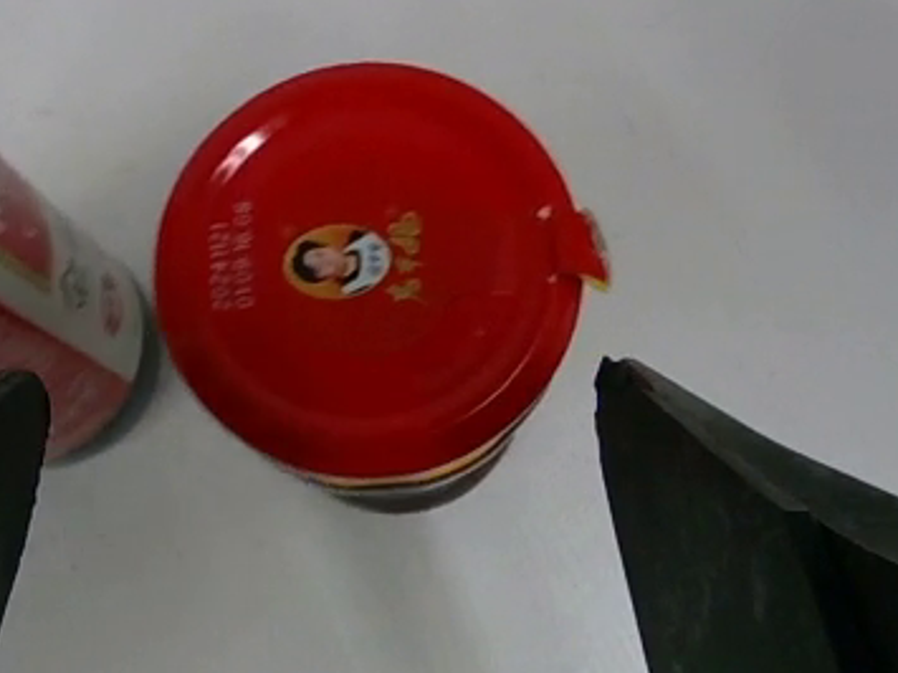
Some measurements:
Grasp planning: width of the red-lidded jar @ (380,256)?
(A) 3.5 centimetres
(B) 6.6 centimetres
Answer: (B) 6.6 centimetres
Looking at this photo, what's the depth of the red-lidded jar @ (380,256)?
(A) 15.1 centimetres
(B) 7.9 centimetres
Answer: (A) 15.1 centimetres
